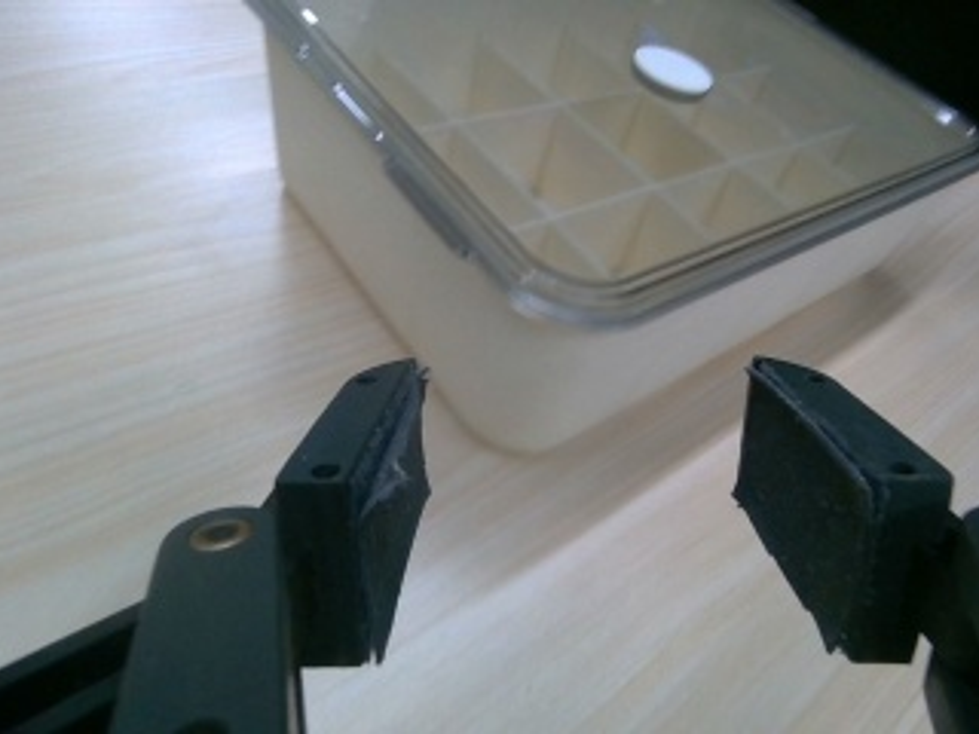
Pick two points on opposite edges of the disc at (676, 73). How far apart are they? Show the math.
Actual span ≈ 3.4 cm
Edges: (635, 57), (712, 87)
Span in pixels = √((712 − 635)² + (87 − 57)²) = 83 px
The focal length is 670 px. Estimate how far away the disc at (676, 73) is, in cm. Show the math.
Distance = focal length × actual span / span in pixels = 670 × 3.4 / 83 = 27.4 cm
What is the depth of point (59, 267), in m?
0.239
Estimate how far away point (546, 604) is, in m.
0.205
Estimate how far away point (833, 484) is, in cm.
7.7
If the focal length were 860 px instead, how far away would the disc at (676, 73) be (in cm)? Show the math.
Distance = focal length × actual span / span in pixels = 860 × 3.4 / 83 = 35.2 cm
